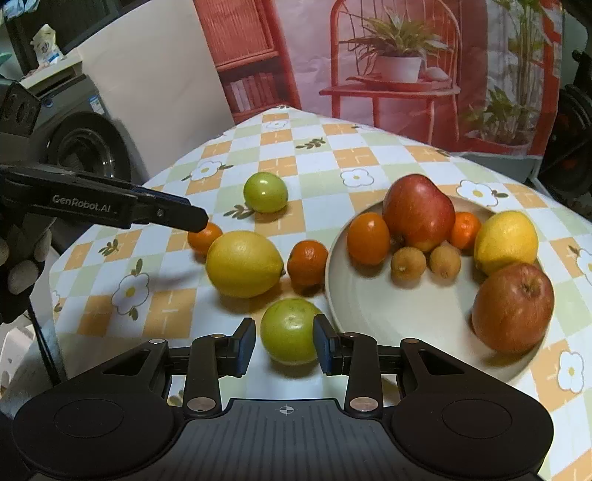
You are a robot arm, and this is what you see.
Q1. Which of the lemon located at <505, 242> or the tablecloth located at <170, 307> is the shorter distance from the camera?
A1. That would be the lemon.

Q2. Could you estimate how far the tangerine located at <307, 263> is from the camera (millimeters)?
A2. Around 214 millimeters.

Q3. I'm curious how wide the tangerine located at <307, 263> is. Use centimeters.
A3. roughly 3.0 centimeters

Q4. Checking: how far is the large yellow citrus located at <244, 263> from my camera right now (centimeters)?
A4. Roughly 20.6 centimeters from the viewpoint.

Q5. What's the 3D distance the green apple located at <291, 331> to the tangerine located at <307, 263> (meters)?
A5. Roughly 0.075 meters in a straight line.

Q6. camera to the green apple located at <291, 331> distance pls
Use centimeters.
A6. Depth: 15.0 centimeters.

